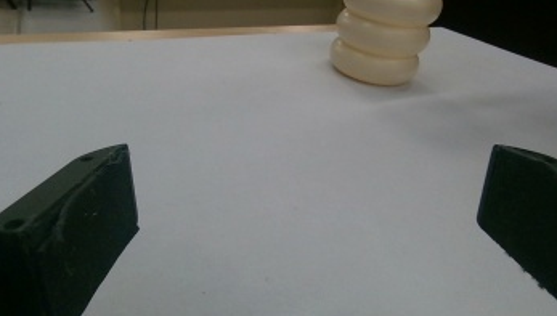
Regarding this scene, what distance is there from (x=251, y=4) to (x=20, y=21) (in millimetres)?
1873

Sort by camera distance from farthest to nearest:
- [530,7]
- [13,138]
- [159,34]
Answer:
[530,7]
[159,34]
[13,138]

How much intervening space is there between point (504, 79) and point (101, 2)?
1.82 metres

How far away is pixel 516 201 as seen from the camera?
8.6cm

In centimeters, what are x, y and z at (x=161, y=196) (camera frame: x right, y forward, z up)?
(-6.9, 20.3, -2.2)

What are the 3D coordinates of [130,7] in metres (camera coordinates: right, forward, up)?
(-0.619, 1.425, 0.633)

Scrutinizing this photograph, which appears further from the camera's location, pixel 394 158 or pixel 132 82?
pixel 132 82

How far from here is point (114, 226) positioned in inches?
3.08

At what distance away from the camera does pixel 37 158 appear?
21.3cm

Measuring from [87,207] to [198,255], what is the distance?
11.3cm

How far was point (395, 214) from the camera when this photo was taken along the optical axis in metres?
0.22

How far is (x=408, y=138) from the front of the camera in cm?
30.2

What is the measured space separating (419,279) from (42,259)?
17.3cm

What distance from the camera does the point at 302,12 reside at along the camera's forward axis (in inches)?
68.75

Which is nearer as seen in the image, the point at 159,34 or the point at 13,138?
the point at 13,138

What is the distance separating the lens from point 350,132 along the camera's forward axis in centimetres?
29.6

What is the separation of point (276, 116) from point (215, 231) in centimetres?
14.0

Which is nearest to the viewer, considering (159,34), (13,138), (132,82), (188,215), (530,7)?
(188,215)

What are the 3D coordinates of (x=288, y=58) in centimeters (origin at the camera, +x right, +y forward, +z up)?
(1.1, 42.1, 12.1)

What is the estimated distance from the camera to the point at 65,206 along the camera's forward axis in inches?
2.45

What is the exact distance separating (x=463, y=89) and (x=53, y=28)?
275.2 cm

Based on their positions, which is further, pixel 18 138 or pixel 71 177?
pixel 18 138

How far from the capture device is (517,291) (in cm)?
18.5
